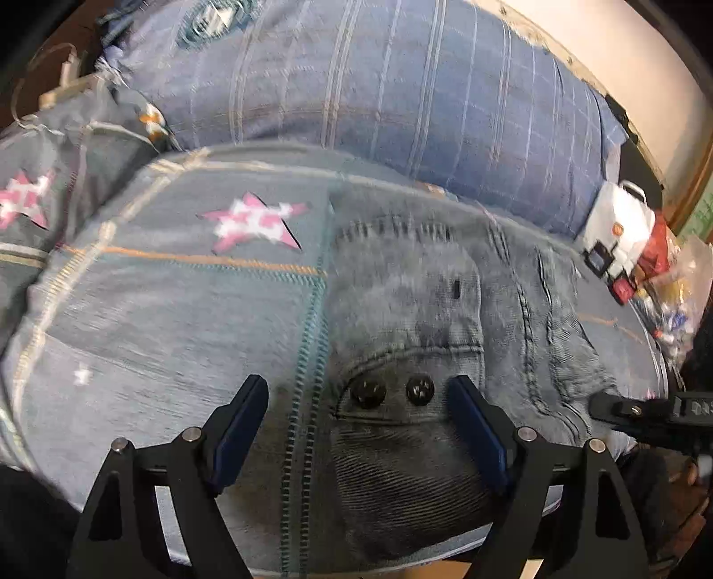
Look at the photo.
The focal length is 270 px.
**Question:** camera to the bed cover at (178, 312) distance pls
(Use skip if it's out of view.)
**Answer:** The bed cover at (178, 312) sits about 0.15 meters away.

